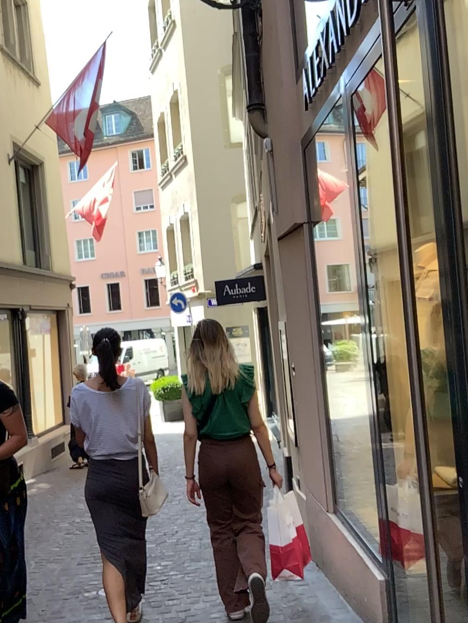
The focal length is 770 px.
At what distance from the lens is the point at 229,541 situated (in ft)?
13.7

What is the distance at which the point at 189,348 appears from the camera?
4.15m

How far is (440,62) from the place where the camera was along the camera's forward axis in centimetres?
223

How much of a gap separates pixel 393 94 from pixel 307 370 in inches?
97.4

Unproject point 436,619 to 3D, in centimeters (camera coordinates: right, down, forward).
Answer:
(61, 93, 233)

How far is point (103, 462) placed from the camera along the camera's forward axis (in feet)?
12.9

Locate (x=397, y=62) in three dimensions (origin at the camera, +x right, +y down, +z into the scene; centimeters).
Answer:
(50, -76, 237)

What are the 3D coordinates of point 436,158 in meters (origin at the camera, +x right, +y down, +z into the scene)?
(0.58, -0.44, 2.23)

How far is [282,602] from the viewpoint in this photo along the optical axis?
13.6 feet

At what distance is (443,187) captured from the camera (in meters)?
2.23

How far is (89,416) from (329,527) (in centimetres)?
159

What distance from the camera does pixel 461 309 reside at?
225 centimetres

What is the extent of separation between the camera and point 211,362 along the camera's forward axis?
4.06 meters

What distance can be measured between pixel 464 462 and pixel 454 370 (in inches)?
11.5

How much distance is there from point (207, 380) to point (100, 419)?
0.60m

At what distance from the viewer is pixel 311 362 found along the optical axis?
462 centimetres
